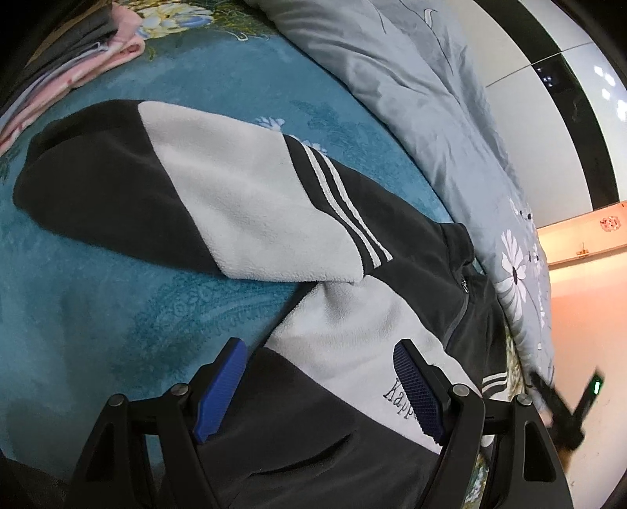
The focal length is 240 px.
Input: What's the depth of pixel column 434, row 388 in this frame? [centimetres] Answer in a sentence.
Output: Looking through the camera, pixel column 434, row 388 is about 7.4 cm away.
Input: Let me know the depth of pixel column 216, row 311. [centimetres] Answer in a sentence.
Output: The estimated depth of pixel column 216, row 311 from the camera is 17.2 cm.
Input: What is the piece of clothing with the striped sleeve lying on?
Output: A blue patterned bed sheet
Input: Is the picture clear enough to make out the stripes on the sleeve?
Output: Yes, the image is fairly sharp and the white stripes are easy to see.
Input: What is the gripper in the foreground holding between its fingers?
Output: Nothing, its jaws are open
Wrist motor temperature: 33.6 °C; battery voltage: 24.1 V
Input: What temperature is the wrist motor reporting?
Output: The wrist motor is reporting 33.6 °C.
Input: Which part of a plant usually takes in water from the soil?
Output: The roots
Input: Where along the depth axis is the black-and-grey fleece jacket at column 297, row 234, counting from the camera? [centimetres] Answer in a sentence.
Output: From the look of it, the black-and-grey fleece jacket at column 297, row 234 is 18.4 cm from the camera.
